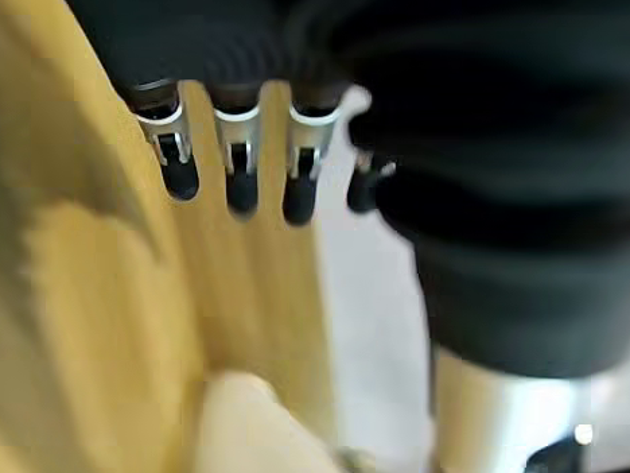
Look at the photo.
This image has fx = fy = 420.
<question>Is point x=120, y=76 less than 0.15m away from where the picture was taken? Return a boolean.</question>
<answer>true</answer>
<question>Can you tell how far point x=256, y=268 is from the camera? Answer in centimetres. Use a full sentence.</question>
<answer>Point x=256, y=268 lies at roughly 18.5cm from the camera.</answer>
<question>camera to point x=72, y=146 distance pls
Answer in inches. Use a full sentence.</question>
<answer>Point x=72, y=146 is at a depth of 5.3in.</answer>
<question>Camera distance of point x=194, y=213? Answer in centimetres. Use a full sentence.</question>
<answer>Point x=194, y=213 appears at a camera distance of 17.5cm.</answer>
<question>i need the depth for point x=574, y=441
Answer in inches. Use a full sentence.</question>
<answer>Point x=574, y=441 appears at a camera distance of 3.5in.</answer>
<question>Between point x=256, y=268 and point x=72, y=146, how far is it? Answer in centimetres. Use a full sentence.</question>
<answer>As the crow flies, point x=72, y=146 to point x=256, y=268 is 8.4cm.</answer>
